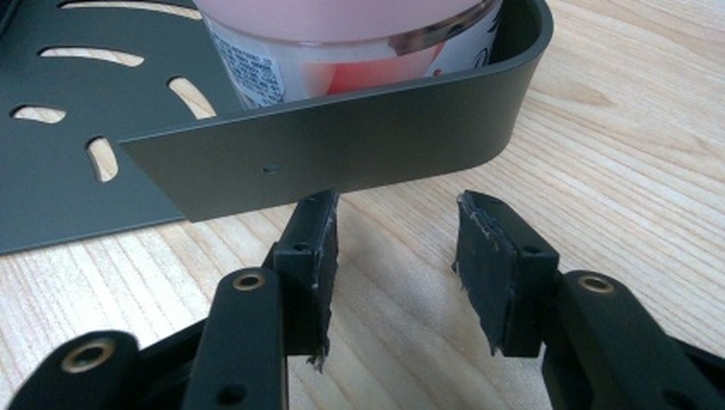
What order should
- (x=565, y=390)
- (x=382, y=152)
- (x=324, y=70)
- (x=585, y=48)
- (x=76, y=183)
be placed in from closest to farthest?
(x=565, y=390), (x=324, y=70), (x=382, y=152), (x=76, y=183), (x=585, y=48)

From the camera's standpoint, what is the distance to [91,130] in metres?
0.147

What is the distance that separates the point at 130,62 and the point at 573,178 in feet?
0.623

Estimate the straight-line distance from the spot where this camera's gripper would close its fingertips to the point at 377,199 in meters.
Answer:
0.016

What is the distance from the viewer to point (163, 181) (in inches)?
4.07

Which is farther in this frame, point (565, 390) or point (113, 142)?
point (113, 142)

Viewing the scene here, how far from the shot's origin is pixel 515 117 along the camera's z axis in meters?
0.116

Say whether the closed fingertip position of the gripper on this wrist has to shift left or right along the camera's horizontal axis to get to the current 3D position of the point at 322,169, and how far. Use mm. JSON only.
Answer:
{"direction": "left", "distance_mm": 21}

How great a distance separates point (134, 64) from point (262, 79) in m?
0.107

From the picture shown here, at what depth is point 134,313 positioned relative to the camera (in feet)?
0.355

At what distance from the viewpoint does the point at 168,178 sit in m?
0.102

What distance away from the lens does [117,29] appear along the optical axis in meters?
0.182

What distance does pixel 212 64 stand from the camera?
0.535ft

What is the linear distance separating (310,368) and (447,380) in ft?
0.117

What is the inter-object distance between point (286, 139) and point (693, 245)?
0.398ft

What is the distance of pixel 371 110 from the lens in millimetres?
96

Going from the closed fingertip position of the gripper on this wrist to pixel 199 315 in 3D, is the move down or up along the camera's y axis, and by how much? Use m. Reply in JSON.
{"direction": "down", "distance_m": 0.023}

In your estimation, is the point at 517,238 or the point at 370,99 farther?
the point at 370,99

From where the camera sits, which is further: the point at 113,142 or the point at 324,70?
the point at 113,142

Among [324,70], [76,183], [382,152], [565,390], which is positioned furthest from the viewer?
[76,183]

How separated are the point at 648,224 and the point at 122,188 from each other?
174 millimetres

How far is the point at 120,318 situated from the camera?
10.8 centimetres

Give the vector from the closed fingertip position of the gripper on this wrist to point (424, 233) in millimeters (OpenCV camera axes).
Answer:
(11, 0, 4)

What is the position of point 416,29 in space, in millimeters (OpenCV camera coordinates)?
(13, -40, 84)

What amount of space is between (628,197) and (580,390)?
8.2cm

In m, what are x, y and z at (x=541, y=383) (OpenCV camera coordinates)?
(0.045, 0.044, 0.092)

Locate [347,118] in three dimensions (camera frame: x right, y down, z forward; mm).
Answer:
(-3, -23, 97)
